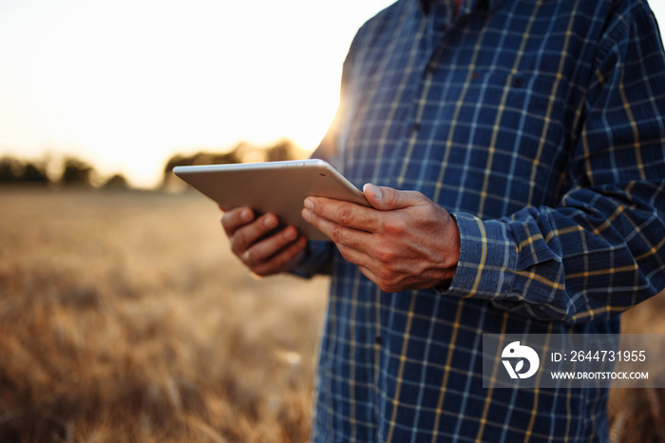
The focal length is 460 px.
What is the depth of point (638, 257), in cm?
49.3
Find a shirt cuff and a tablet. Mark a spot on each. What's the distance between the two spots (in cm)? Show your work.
Shirt cuff: at (484, 259), depth ≈ 46.9 cm
Tablet: at (272, 188), depth ≈ 50.0 cm
Offset in the image plane ≈ 23.0 cm
Depth offset = 50.0 - 46.9 = 3.1 cm
Total distance = √(offset in the image plane² + depth offset²) = √(23.0² + 3.1²) = 23.2 cm
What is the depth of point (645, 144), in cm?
50.5
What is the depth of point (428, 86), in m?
0.64
